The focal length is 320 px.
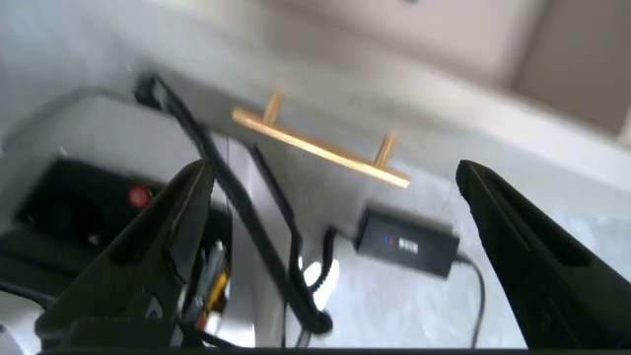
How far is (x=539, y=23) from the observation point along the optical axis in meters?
0.320

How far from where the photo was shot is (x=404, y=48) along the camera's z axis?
338mm

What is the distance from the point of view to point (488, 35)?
333 mm

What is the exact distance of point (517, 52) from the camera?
333mm

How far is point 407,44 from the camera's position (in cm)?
33.8

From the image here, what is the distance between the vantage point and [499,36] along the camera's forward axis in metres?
0.333

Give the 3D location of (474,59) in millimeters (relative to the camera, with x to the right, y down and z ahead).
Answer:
(168, -125, 339)

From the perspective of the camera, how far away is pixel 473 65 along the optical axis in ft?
1.114

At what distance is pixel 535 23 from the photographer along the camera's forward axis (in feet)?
1.060

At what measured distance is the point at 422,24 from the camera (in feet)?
1.097
